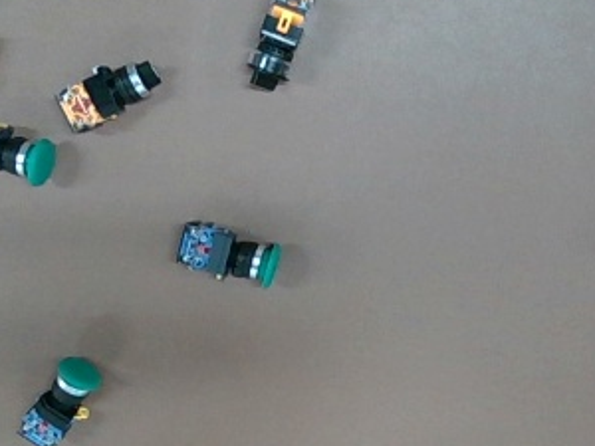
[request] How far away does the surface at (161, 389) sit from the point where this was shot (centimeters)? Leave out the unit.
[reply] 65.8
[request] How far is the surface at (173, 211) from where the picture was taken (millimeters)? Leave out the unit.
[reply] 633
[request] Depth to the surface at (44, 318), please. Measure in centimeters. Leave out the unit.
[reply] 65.2
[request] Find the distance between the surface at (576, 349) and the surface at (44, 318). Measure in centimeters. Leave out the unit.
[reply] 45.1
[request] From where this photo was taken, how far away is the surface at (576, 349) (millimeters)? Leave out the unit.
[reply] 637
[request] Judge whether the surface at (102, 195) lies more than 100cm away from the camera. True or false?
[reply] false
